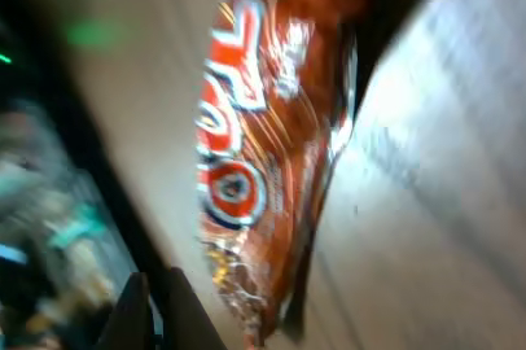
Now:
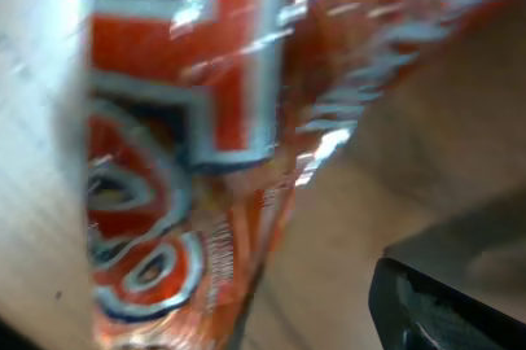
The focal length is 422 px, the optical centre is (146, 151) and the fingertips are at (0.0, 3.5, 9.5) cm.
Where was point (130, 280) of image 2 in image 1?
[219, 188]
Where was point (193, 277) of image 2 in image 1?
[259, 207]
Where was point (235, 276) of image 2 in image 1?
[287, 221]
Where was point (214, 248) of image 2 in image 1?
[273, 191]
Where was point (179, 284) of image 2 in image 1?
[250, 209]
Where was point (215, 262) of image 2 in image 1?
[274, 202]
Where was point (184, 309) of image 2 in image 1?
[252, 230]
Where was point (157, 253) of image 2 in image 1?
[237, 177]
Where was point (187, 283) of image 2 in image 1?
[255, 210]
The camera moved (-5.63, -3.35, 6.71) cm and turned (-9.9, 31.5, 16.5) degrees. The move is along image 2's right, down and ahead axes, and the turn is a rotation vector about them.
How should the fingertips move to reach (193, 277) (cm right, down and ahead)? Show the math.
In image 1: (259, 207)
Lens distortion: small
Without the rotation = (259, 207) rotated by (9.9, -31.5, -16.5) degrees = (24, 133)
Disparity in x = 24 − 193 = -169 px
Pixels from centre = 24 − 146 = -122 px
Depth = (focal length × move right − pixels from centre × move ahead) ÷ disparity = (422 × (-5.63) − (-122) × 6.71) ÷ (-169) = (-2375.86 − (-818.62)) ÷ (-169) = -1557.24 ÷ (-169) = 9.2 cm
Right of the camera = (x − centre x) × depth ÷ focal length = (193 − 146) × 9.2 ÷ 422 = 1.0 cm
Down from the camera = (y − centre y) × depth ÷ focal length = (277 − 151) × 9.2 ÷ 422 = 2.7 cm
Offset = (right, down, depth) − fingertips = (1.0, 2.7, 9.2) − (0.0, 3.5, 9.5) = (1.0, -0.8, -0.3) cm
Would closing now pinch that exact spot? yes
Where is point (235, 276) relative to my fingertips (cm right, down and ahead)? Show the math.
In image 1: (287, 221)
Lens distortion: small
Without the rotation = (287, 221) rotated by (9.9, -31.5, -16.5) degrees = (54, 138)
Disparity in x = 54 − 235 = -181 px
Pixels from centre = 54 − 146 = -92 px
Depth = (focal length × move right − pixels from centre × move ahead) ÷ disparity = (422 × (-5.63) − (-92) × 6.71) ÷ (-181) = (-2375.86 − (-617.32)) ÷ (-181) = -1758.54 ÷ (-181) = 9.7 cm
Right of the camera = (x − centre x) × depth ÷ focal length = (235 − 146) × 9.7 ÷ 422 = 2.0 cm
Down from the camera = (y − centre y) × depth ÷ focal length = (276 − 151) × 9.7 ÷ 422 = 2.9 cm
Offset = (right, down, depth) − fingertips = (2.0, 2.9, 9.7) − (0.0, 3.5, 9.5) = (2.0, -0.6, 0.2) cm
Would closing now pinch that exact spot? maybe
